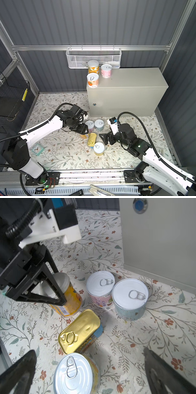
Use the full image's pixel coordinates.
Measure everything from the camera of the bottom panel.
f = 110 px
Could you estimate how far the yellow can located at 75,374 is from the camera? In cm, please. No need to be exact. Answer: About 19 centimetres.
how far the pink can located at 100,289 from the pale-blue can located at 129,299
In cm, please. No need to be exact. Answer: About 7 centimetres.
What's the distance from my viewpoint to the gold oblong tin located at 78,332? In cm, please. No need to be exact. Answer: About 24 centimetres.
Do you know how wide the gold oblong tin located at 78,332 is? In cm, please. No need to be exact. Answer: About 6 centimetres.
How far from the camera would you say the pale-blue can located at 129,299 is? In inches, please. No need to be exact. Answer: About 9 inches.
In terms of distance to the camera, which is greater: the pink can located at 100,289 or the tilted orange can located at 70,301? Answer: The pink can.
